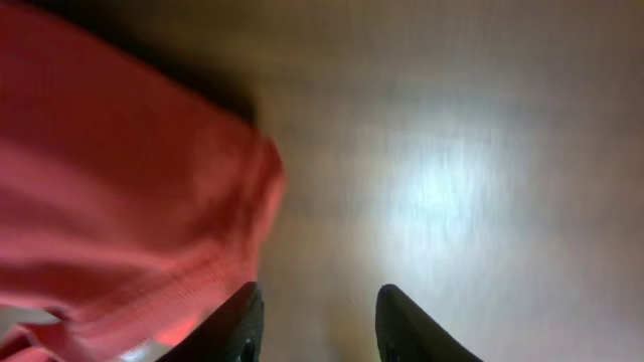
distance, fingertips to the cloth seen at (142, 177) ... 4 inches
